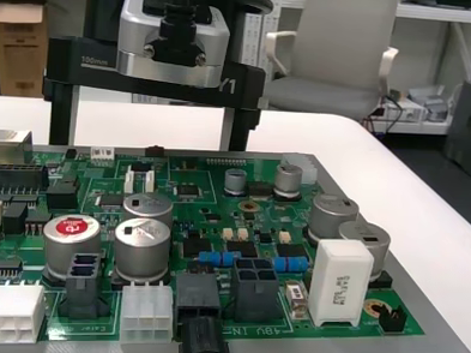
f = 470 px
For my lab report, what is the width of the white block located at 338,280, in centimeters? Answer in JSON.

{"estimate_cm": 1.6}

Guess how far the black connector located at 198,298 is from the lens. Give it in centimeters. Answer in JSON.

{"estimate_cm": 12.9}

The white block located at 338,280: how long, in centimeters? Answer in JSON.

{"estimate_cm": 2.5}

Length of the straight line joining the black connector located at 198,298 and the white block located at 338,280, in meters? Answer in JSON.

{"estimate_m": 0.040}

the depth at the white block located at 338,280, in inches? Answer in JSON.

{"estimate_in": 5.3}

